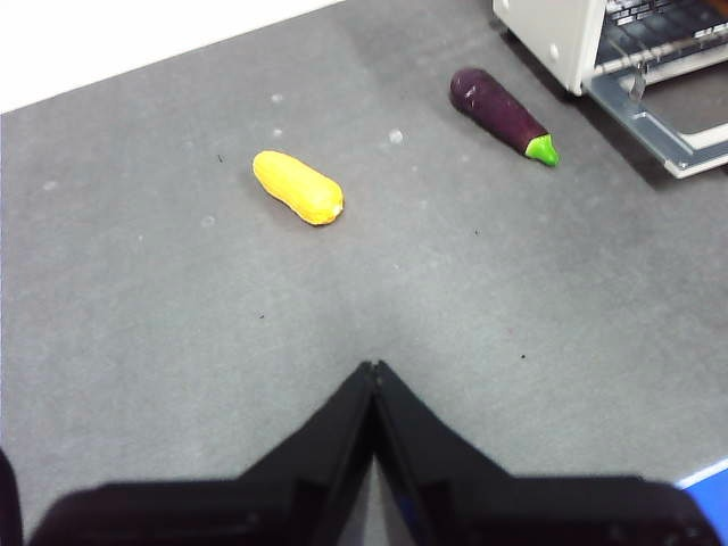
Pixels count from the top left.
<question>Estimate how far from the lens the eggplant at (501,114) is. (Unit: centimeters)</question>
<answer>It's roughly 54.4 centimeters from the lens.</answer>
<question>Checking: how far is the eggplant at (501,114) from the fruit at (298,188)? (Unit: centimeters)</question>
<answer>roughly 22.6 centimeters</answer>
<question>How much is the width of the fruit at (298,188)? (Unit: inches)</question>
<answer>It's about 1.8 inches across.</answer>
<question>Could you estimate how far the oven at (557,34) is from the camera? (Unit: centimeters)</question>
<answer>53.9 centimeters or so.</answer>
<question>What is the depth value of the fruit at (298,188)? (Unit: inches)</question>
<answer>The camera is 20.3 inches from the fruit at (298,188).</answer>
